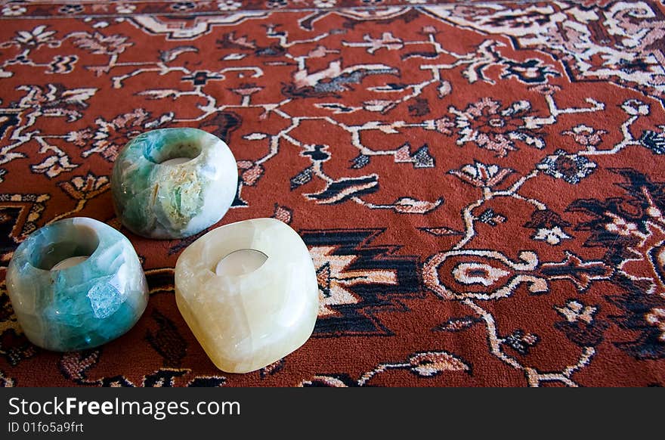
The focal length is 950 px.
Looking at the picture, what's the actual width of the teal marbled candle holder @ <76, 285>?
1: 0.061 meters
2: 0.247 meters
3: 0.097 meters
4: 0.155 meters

3

Looking at the picture, what's the actual width of the white onyx candle holder @ <248, 292>?
1: 0.045 meters
2: 0.099 meters

2

Distance from the white onyx candle holder @ <248, 292> to the teal marbled candle holder @ <76, 285>?
1: 0.055 meters
2: 0.118 meters
3: 0.012 meters
4: 0.025 meters

2

What's the camera depth reading for the teal marbled candle holder @ <76, 285>?
1: 0.652 meters
2: 1.332 meters
3: 2.723 meters
4: 5.567 meters

1

